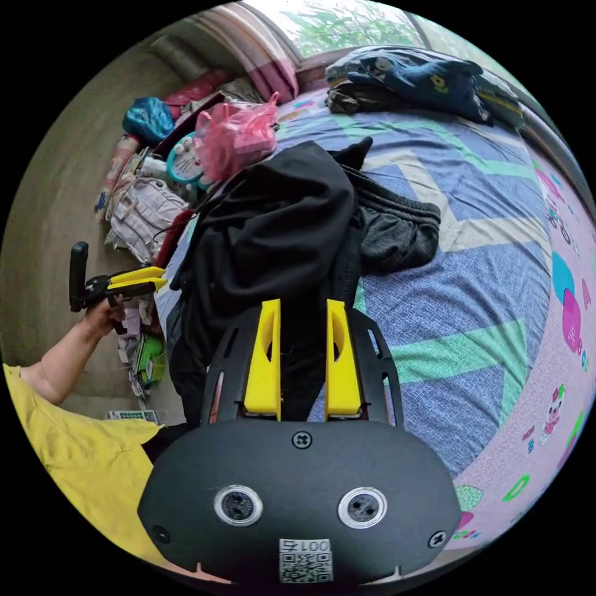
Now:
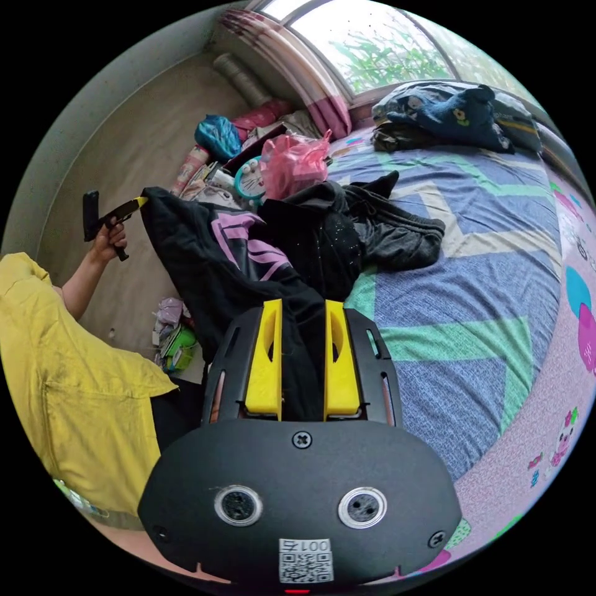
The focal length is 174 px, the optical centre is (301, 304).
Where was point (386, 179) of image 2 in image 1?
[358, 147]
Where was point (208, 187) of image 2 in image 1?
[139, 179]
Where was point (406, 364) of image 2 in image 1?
[411, 385]
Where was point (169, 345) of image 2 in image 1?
[138, 359]
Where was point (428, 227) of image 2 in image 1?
[421, 214]
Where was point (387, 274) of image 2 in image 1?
[377, 276]
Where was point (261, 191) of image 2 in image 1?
[198, 172]
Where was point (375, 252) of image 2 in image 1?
[362, 250]
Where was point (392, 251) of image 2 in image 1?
[383, 248]
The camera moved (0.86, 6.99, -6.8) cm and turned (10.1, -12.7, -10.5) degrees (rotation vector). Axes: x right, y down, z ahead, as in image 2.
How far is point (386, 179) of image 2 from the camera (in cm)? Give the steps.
Same point in image 1: (358, 147)
Lens distortion: too large to triangulate
Estimated depth ≈ 29.8 cm
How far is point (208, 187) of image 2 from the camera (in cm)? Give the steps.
Same point in image 1: (139, 179)
Lens distortion: too large to triangulate
Estimated depth ≈ 74.2 cm
